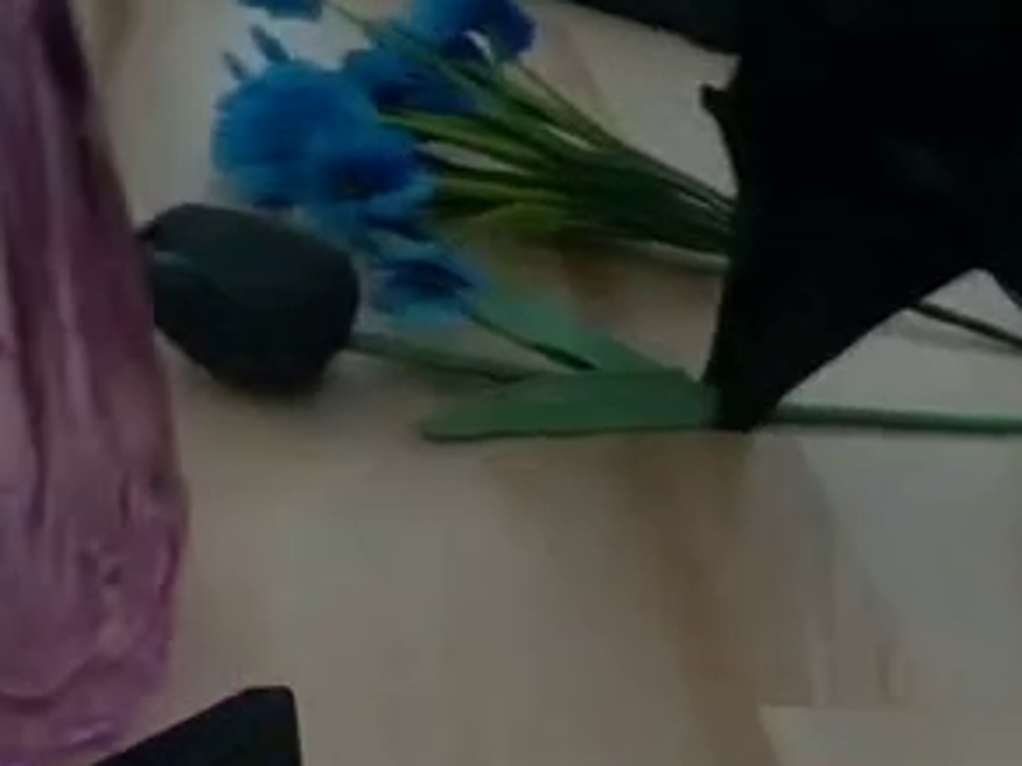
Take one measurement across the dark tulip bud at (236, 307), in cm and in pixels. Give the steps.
Actual size ~ 3.6 cm
Opposite edges: (213, 377), (266, 218)
Size in pixels = sqrt((266 - 213)**2 + (377 - 218)**2) = 168 px
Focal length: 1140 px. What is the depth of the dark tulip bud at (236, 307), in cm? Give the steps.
Distance = focal length * actual size / size in pixels = 1140 * 3.6 / 168 = 24.4 cm
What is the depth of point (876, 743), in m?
0.233
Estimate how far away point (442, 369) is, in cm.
27.6
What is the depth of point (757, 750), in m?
0.220
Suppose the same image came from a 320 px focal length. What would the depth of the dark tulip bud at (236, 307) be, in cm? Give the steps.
Distance = focal length * actual size / size in pixels = 320 * 3.6 / 168 = 6.9 cm
